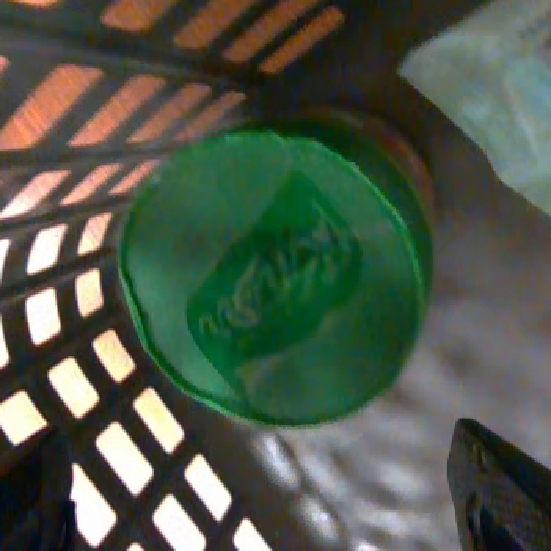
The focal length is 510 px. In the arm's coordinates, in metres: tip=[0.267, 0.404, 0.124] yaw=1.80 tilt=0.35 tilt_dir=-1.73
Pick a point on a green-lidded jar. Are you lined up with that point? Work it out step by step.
Green-lidded jar: at (278, 244)
Where the gripper would land: (290, 390)
Error right in the picture ≈ -0.004 m
Error up in the picture ≈ 0.034 m
Picture right, in the arm's axes = (cos(yaw), sin(yaw)) = (cos(1.80), sin(1.80)) = (-0.227, 0.974)
Picture up, in the arm's axes = (-sin(yaw), cos(yaw)) = (-0.974, -0.227)
Move = error right × picture right + error up × picture up = -0.004 × (-0.227, 0.974) + 0.034 × (-0.974, -0.227) = (-0.032, -0.012) m
Target = tip + move = (0.267, 0.404) + (-0.032, -0.012) = (0.235, 0.392) m
Length of the move = √((-0.032)² + (-0.012)²) = 0.034 m
Lined up (within 0.02 m)? 0.034 ≥ 0.02, so no
